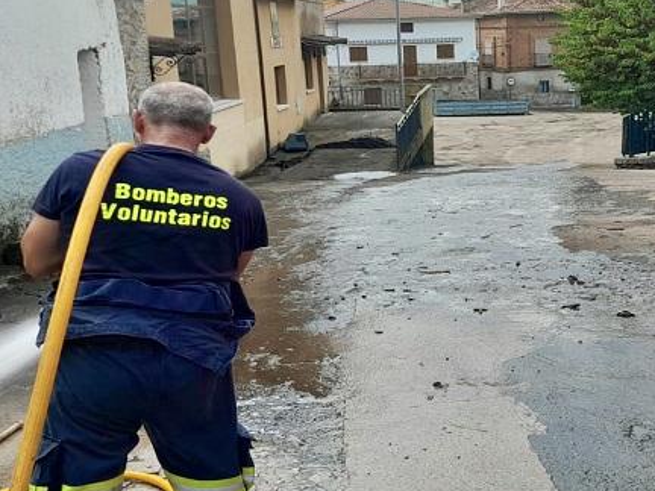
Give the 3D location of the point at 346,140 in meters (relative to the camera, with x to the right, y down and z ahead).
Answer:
(0.52, -2.76, 21.60)

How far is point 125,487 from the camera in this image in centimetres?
368

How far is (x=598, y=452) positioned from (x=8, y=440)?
278 centimetres

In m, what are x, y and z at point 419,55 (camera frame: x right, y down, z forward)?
(5.93, -12.28, 52.40)

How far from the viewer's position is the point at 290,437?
13.6 ft

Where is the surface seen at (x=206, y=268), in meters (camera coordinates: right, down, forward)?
(-0.34, 0.06, 2.43)

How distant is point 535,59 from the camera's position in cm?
5040

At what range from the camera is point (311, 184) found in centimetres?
1523

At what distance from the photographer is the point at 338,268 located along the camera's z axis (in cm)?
764

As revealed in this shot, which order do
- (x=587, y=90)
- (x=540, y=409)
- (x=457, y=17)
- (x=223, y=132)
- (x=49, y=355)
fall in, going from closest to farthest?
(x=49, y=355), (x=540, y=409), (x=223, y=132), (x=587, y=90), (x=457, y=17)

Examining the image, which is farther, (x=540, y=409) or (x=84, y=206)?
(x=540, y=409)

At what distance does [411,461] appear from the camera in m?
3.77

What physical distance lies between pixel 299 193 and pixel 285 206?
161cm

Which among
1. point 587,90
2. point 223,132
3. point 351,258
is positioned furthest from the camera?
point 587,90

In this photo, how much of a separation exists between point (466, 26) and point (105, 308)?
171 feet

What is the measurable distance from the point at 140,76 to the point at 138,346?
925 centimetres

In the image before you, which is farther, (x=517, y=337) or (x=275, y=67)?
(x=275, y=67)

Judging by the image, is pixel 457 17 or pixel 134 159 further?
pixel 457 17

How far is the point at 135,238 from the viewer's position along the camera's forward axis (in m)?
2.37

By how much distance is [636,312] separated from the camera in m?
5.70

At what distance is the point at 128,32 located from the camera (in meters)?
10.7

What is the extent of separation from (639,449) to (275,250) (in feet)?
17.9

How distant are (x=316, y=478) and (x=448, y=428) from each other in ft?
2.49
